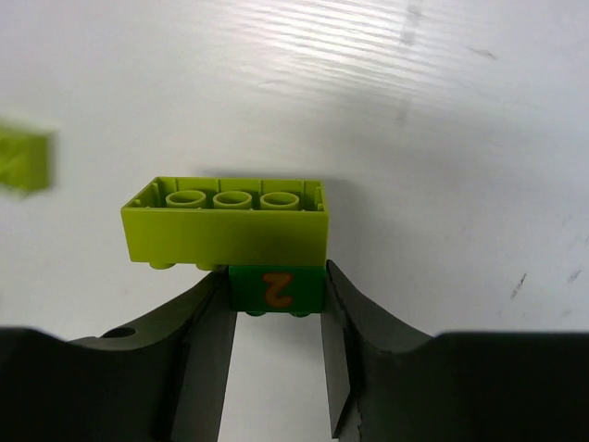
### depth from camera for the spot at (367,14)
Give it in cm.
15.5 centimeters

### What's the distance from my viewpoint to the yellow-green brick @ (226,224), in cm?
11.2 centimeters

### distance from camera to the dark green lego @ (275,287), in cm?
12.2 centimeters

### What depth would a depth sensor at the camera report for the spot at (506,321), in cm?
18.7 centimeters

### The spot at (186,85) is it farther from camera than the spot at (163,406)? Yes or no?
Yes

